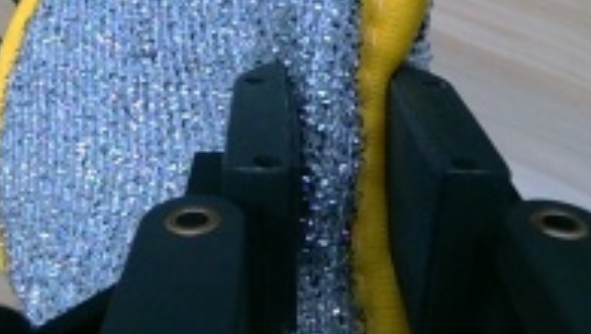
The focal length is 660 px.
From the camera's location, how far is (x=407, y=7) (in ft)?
0.314

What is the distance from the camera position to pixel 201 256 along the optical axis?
6.6cm

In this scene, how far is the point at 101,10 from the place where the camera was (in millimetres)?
118

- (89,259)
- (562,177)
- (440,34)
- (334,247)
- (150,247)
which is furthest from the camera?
(440,34)

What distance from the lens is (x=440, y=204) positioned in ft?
0.249

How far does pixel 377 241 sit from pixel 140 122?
0.149 ft

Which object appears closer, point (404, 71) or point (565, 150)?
point (404, 71)

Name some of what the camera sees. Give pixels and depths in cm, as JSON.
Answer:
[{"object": "scrubber", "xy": [186, 65], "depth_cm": 10.8}]

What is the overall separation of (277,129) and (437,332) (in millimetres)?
32

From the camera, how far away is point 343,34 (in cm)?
9.4

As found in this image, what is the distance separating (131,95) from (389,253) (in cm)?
5.2

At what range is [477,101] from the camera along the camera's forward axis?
30.6 centimetres

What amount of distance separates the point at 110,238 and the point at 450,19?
9.96 inches

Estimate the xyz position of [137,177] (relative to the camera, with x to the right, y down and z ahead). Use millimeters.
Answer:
(-27, 2, 112)

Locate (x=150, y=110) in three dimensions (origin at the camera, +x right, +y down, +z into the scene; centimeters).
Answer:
(-2.5, -1.0, 11.1)

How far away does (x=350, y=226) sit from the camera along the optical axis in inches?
3.69

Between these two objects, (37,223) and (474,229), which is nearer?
(474,229)

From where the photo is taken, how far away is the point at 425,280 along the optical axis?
0.265 feet
